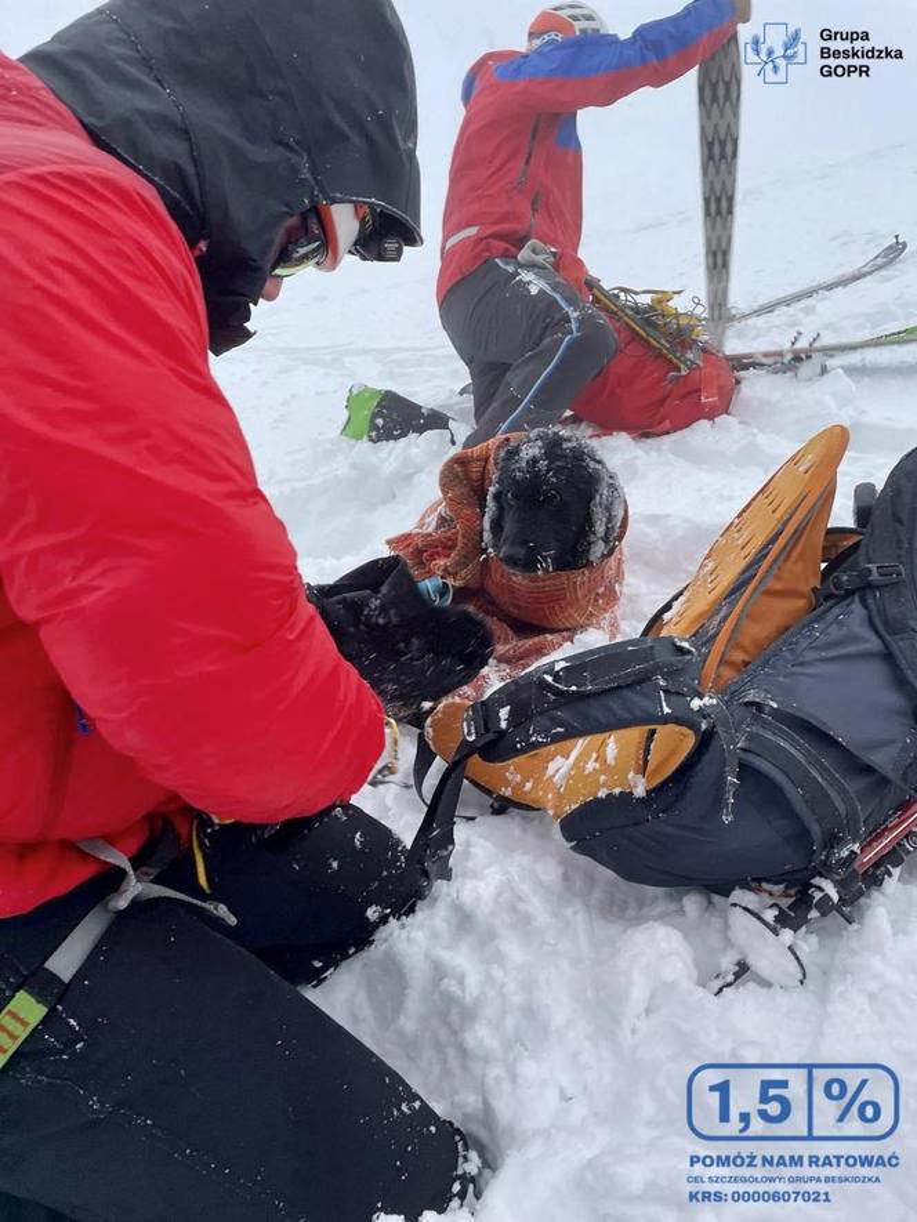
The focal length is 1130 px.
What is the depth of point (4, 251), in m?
0.87
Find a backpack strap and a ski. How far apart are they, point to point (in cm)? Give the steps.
Backpack strap: at (568, 717), depth ≈ 126.8 cm
Ski: at (720, 173), depth ≈ 322.6 cm
Difference across the image ≈ 150.7 cm
Depth difference = 322.6 − 126.8 = 195.8 cm
Total distance = √(difference across the image² + depth difference²) = √(150.7² + 195.8²) = 247.1 cm
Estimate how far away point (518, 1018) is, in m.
1.30
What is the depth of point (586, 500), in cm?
165.0
